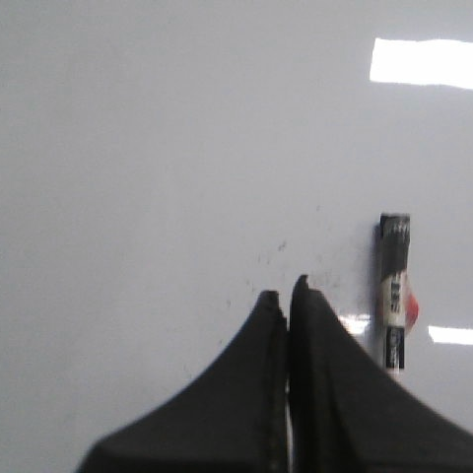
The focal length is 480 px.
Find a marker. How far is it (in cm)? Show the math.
Location: (394, 224)
Opposite edges: (394, 214), (394, 371)
Size in pixels = 371 - 214 = 157 px
True size ≈ 11.2 cm
Distance from the camera = focal length * true size / size in pixels = 480 * 11.2 / 157 = 34.2 cm
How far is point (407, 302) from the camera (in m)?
0.350
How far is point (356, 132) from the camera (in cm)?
40.5
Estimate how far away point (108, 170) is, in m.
0.392
